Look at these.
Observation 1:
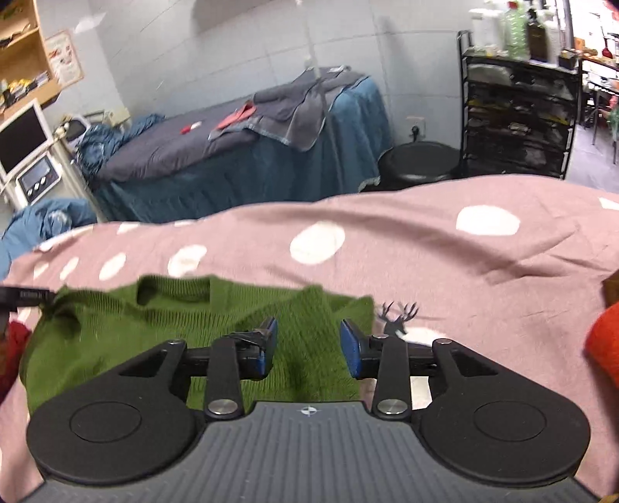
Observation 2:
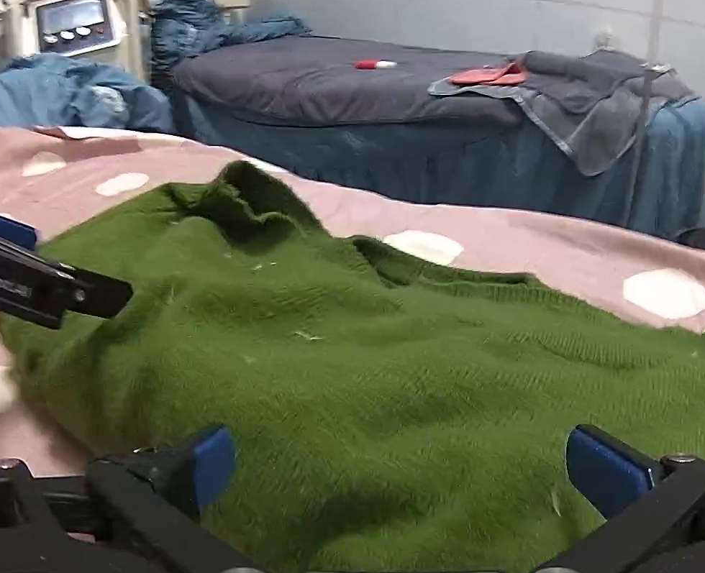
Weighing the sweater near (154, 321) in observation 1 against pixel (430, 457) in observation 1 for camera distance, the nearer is pixel (430, 457) in observation 1.
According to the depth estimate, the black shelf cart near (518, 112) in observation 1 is 0.562m from the camera.
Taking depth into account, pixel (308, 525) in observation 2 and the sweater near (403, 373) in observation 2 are 0.073m apart.
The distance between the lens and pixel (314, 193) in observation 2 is 0.566m.
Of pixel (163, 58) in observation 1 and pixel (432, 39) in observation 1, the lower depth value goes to pixel (432, 39) in observation 1.
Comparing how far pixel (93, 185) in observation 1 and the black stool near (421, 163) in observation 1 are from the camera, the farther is pixel (93, 185) in observation 1.
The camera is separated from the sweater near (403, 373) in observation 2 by 0.210m.
